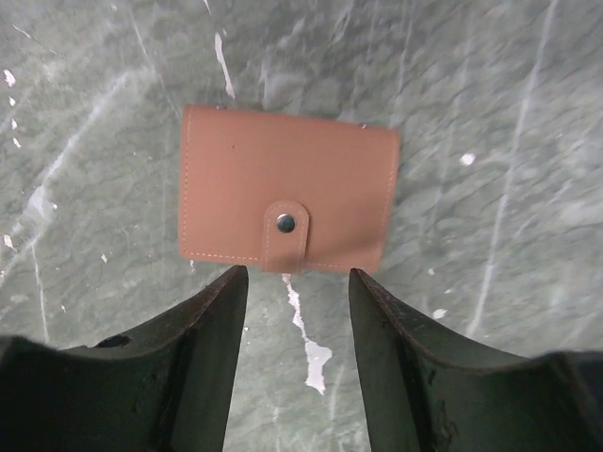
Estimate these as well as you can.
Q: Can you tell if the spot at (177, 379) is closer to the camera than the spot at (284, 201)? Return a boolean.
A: True
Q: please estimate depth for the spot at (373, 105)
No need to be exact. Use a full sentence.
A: From the viewpoint of this photo, the spot at (373, 105) is 20 centimeters away.
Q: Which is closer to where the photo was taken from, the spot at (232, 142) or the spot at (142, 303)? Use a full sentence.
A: In the depth comparison of the spot at (232, 142) and the spot at (142, 303), the closer one is the spot at (232, 142).
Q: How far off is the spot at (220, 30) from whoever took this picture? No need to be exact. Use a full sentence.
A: From the viewpoint of this photo, the spot at (220, 30) is 18 centimeters away.
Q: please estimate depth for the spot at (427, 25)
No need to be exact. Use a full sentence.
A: The camera depth at the spot at (427, 25) is 19 centimeters.
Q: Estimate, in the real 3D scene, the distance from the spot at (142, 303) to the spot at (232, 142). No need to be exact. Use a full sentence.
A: A straight line from the spot at (142, 303) to the spot at (232, 142) would be 11 centimeters long.
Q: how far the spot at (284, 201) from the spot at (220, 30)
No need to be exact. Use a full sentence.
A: The straight-line distance between the spot at (284, 201) and the spot at (220, 30) is 9 centimeters.
